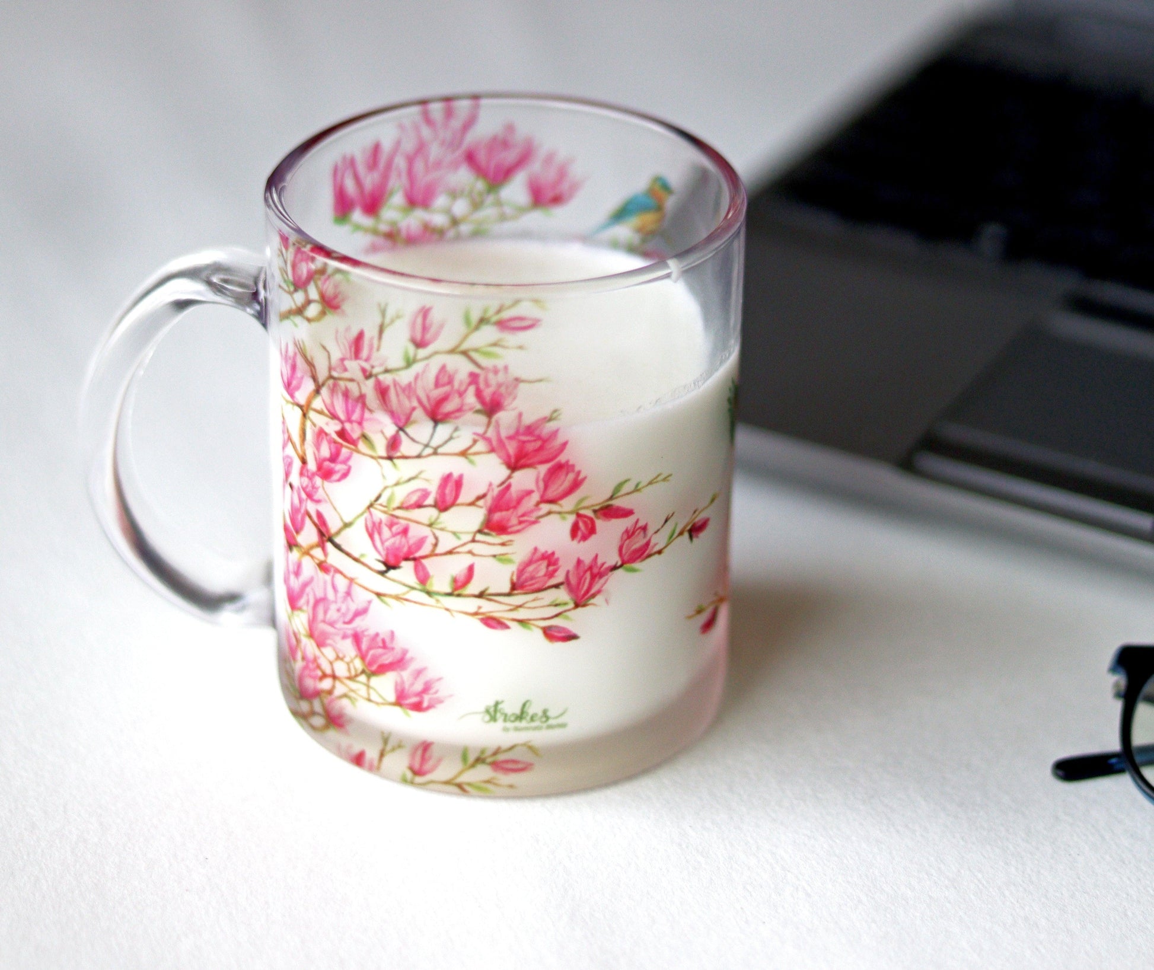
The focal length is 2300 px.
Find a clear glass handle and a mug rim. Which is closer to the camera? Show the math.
Clear glass handle: at (112, 443), depth ≈ 41.5 cm
Mug rim: at (562, 286), depth ≈ 36.7 cm
Depths: 36.7 < 41.5
Closer: mug rim
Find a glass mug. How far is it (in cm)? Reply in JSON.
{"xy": [474, 436], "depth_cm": 37.4}
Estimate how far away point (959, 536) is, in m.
0.493
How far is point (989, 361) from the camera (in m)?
0.525
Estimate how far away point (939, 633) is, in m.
0.464
